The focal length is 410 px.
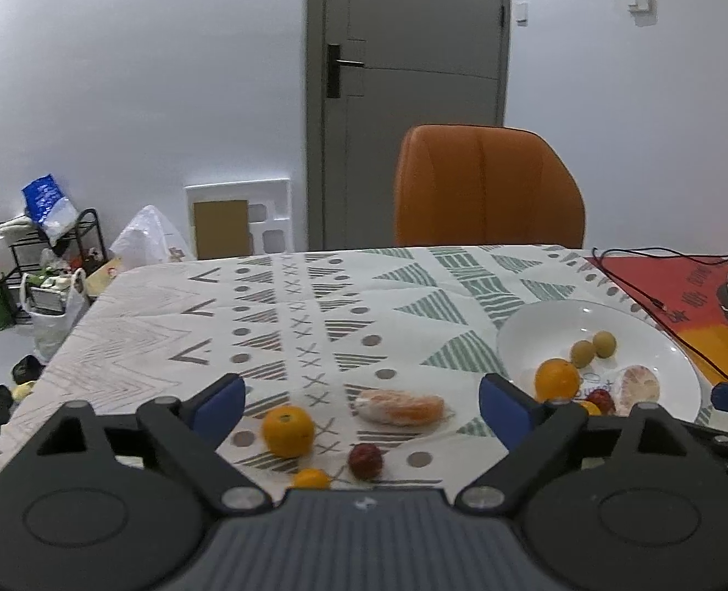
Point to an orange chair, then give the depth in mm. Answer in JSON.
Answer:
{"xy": [487, 190], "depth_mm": 865}

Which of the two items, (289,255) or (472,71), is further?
(472,71)

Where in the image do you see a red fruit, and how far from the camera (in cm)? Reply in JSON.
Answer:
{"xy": [366, 460], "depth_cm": 26.2}

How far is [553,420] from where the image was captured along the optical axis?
0.085m

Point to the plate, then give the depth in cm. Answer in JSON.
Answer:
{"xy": [545, 322], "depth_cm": 38.9}

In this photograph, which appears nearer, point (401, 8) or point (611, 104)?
point (611, 104)

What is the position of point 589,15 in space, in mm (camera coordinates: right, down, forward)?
(755, -928, 966)

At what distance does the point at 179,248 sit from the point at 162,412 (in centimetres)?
168.6

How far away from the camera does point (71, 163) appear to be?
145.6cm

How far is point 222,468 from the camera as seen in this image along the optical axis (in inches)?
2.66

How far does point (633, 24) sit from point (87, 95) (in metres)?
2.085

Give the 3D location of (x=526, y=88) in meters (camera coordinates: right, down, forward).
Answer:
(0.684, -0.868, 1.463)

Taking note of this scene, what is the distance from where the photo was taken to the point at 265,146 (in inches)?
63.57

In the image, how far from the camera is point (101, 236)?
5.343 feet

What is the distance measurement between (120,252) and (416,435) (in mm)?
1606

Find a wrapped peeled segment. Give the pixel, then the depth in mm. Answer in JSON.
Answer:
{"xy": [402, 408], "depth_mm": 303}

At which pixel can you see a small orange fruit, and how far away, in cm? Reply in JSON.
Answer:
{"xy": [312, 479], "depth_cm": 24.2}

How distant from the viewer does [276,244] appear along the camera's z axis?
1.794m

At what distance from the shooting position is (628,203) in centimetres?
102.5

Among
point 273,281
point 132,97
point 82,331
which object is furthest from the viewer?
point 132,97

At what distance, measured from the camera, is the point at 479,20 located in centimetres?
145.5
